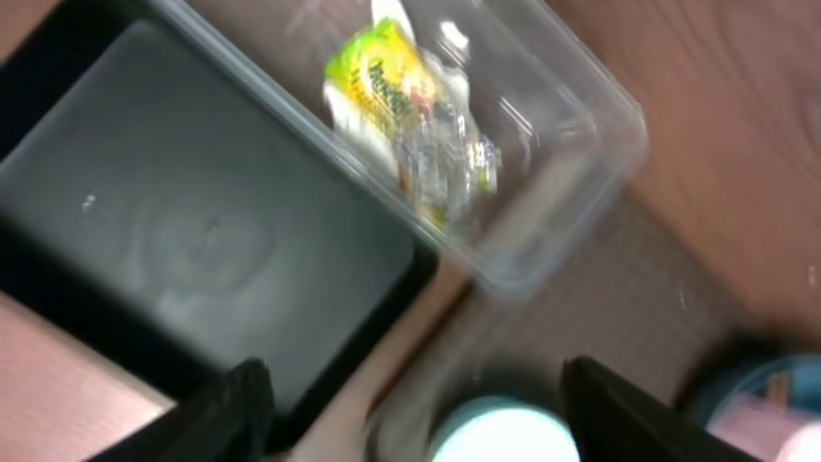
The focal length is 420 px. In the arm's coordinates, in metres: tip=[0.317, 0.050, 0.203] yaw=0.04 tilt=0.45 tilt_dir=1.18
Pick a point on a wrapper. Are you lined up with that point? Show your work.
Wrapper: pixel (399, 122)
Spot straight below the gripper: (353, 263)
Error right in the image: about 0.030 m
Error up in the image: about 0.100 m
Image right, in the arm's axes = (cos(yaw), sin(yaw)) = (cos(0.04), sin(0.04)) = (0.999, 0.040)
Image up, in the arm's axes = (-sin(yaw), cos(yaw)) = (-0.040, 0.999)
Move = error right * image right + error up * image up = 0.030 * (0.999, 0.040) + 0.100 * (-0.040, 0.999) = (0.026, 0.101) m
Target = tip + move = (0.317, 0.050) + (0.026, 0.101) = (0.343, 0.151) m
Length of the move = sqrt(0.026^2 + 0.101^2) = 0.104 m
Lined up (within 0.02 m)? 0.104 >= 0.02, so no
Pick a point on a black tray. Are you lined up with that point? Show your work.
Black tray: pixel (180, 231)
Spot straight below the gripper: (353, 263)
Error right in the image: about -0.117 m
Error up in the image: about 0.023 m
Image right, in the arm's axes = (cos(yaw), sin(yaw)) = (cos(0.04), sin(0.04)) = (0.999, 0.040)
Image up, in the arm's axes = (-sin(yaw), cos(yaw)) = (-0.040, 0.999)
Move = error right * image right + error up * image up = -0.117 * (0.999, 0.040) + 0.023 * (-0.040, 0.999) = (-0.118, 0.018) m
Target = tip + move = (0.317, 0.050) + (-0.118, 0.018) = (0.199, 0.068) m
Length of the move = sqrt((-0.118)^2 + 0.018^2) = 0.119 m
Lined up (within 0.02 m)? 0.119 >= 0.02, so no
